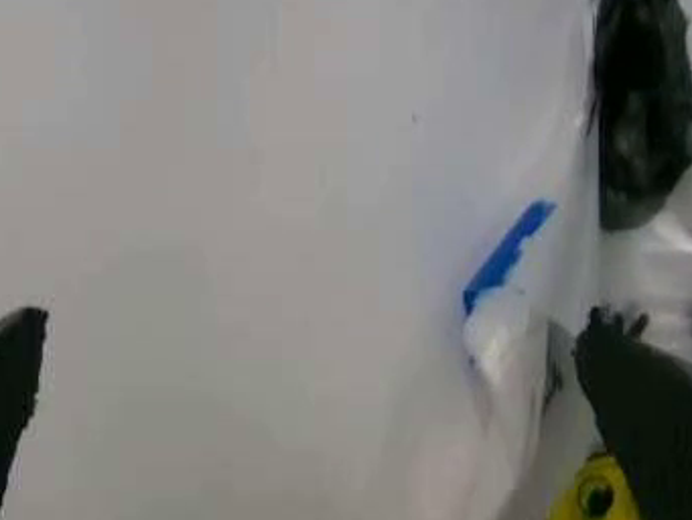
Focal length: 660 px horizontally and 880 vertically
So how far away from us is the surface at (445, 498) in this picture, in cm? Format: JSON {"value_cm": 42}
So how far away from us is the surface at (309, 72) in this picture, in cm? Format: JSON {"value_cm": 39}
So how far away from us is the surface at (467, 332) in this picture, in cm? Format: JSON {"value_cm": 39}
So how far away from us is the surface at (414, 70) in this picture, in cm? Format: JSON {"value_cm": 40}
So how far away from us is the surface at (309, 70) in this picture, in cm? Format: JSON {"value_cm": 39}
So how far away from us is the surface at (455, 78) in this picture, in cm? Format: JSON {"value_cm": 41}
